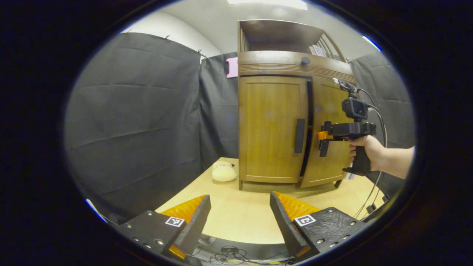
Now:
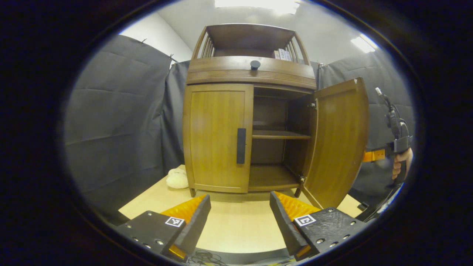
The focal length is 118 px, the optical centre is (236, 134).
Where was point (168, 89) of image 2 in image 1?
[203, 83]
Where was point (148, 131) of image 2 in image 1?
[186, 125]
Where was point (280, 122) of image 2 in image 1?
hidden
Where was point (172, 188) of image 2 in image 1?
[216, 182]
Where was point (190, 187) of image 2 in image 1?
[240, 179]
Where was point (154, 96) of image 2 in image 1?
[189, 91]
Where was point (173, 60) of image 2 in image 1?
[202, 56]
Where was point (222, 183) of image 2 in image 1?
[275, 174]
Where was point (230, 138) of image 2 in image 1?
[288, 129]
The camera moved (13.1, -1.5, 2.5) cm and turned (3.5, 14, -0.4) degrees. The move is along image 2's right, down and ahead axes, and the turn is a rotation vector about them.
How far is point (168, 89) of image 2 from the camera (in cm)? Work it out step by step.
In image 1: (203, 83)
Lens distortion: too large to triangulate
Estimated depth ≈ 124.4 cm
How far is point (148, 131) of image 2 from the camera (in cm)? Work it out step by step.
In image 1: (186, 125)
Lens distortion: too large to triangulate
Estimated depth ≈ 105.7 cm
